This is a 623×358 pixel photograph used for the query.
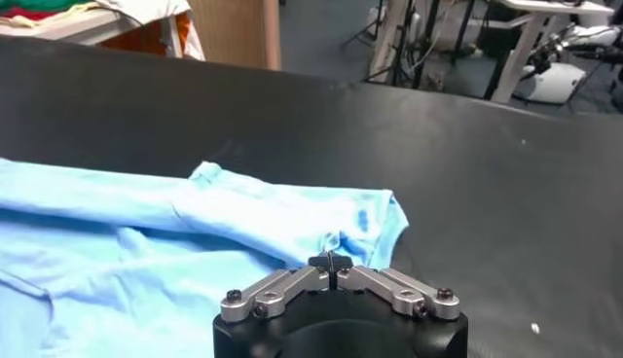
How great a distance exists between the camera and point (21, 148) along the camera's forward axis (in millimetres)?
363

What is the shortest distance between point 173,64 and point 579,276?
0.624 meters

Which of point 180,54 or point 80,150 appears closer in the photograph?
point 80,150

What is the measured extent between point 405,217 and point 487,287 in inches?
3.37

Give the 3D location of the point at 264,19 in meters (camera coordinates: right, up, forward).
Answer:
(-0.264, 0.879, 1.705)

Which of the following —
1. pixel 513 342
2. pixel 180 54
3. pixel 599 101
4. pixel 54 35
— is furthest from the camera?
pixel 599 101

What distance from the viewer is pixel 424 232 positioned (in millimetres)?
292

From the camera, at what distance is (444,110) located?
47.3cm

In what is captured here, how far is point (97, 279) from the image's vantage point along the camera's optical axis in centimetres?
23.1

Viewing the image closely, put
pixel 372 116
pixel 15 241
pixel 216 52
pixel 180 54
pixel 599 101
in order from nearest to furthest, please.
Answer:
1. pixel 15 241
2. pixel 372 116
3. pixel 180 54
4. pixel 216 52
5. pixel 599 101

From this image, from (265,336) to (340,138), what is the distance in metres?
0.301

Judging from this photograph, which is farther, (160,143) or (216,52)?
(216,52)

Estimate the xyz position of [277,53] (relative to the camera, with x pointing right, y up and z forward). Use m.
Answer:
(-0.170, 0.621, 1.524)

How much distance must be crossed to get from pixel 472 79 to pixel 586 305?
9.422ft

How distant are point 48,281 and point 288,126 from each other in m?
0.288

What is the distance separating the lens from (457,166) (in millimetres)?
371

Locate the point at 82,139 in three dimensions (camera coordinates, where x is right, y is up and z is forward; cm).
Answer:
(-27.8, 5.4, 38.2)

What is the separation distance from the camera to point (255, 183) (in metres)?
0.316

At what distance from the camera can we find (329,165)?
36.2 cm

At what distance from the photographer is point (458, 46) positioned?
2996mm

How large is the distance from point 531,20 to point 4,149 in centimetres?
161.1

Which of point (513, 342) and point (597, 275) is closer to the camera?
point (513, 342)

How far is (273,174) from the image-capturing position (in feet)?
1.133
